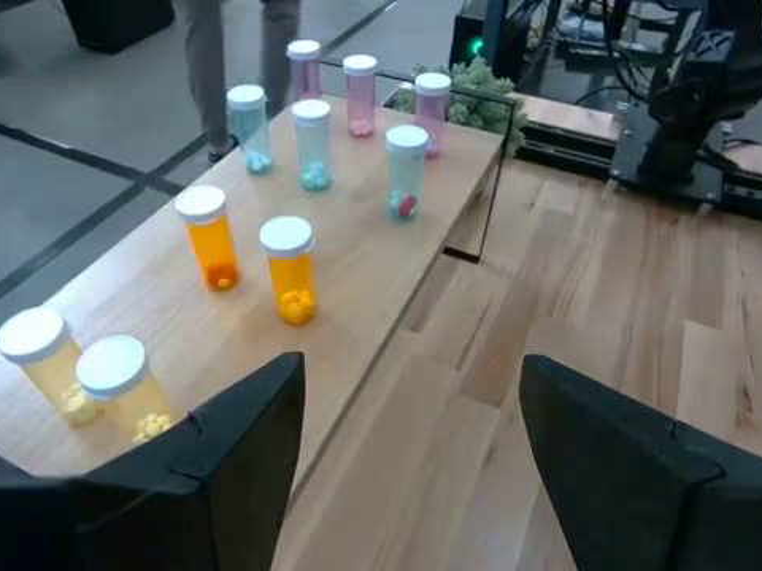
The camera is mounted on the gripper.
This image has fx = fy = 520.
Is the gripper more to the left than the yellow medicine bottle at pixel 35,343 is?
a) Yes
b) No
Answer: b
So how far away from us is the yellow medicine bottle at pixel 35,343 in this picture?
a) 44.4 cm
b) 93.5 cm
c) 21.1 cm
d) 196.9 cm
Answer: c
Given the gripper's current pointing direction, how far ahead of the fingertips is the white cap at pixel 286,230?
a) 16.0 cm
b) 33.8 cm
c) 3.6 cm
d) 7.5 cm
Answer: a
How far is the pink bottle at pixel 361,64 in front of your fingers, counting only the gripper's forward direction?
a) 9.2 cm
b) 34.4 cm
c) 4.8 cm
d) 17.8 cm
Answer: b
Looking at the image, is the pink bottle at pixel 361,64 situated on the gripper's left or right?
a) left
b) right
Answer: a
For this frame, decide whether the end effector is aligned with the white cap at pixel 286,230 to within 2.7 cm.
a) Yes
b) No
Answer: b
